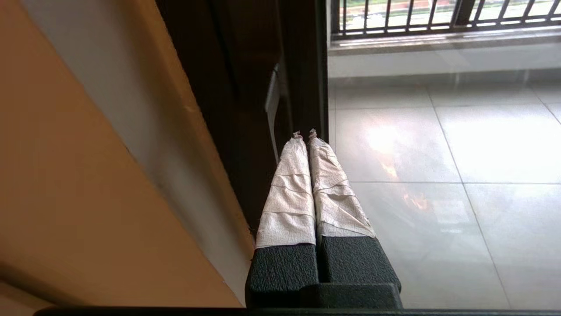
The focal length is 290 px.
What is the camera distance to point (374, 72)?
1.830 metres

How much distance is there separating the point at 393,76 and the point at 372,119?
1.216 ft

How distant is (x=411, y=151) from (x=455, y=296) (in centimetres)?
70.8

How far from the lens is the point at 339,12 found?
67.77 inches

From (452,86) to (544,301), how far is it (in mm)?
1239

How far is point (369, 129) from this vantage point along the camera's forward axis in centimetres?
163.3

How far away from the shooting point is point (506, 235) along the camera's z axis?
1147 mm

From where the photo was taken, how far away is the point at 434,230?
3.947 ft

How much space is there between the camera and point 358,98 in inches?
71.77

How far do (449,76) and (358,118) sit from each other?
0.651 meters

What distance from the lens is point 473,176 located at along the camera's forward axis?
4.414 ft

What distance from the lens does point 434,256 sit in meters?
1.139

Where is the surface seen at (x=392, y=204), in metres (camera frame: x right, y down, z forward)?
(0.503, 0.192, 1.309)

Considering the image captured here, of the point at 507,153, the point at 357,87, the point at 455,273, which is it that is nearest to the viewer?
the point at 455,273

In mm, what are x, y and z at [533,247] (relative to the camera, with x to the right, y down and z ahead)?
(971, 326, 1103)

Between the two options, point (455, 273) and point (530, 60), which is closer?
point (455, 273)

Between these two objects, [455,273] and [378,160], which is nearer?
[455,273]
